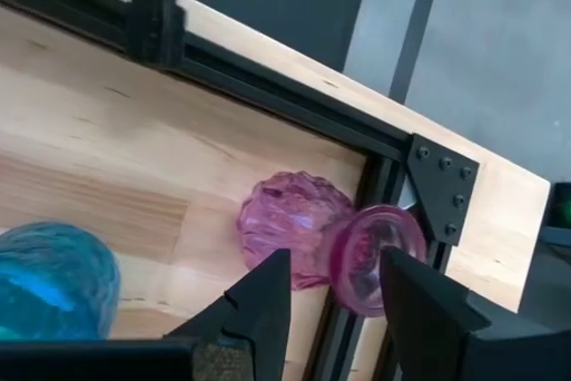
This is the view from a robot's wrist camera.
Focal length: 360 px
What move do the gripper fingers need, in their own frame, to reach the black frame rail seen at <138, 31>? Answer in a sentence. From the current fingertip position, the black frame rail seen at <138, 31> is reached by moving 84mm left, 70mm up and 80mm forward.
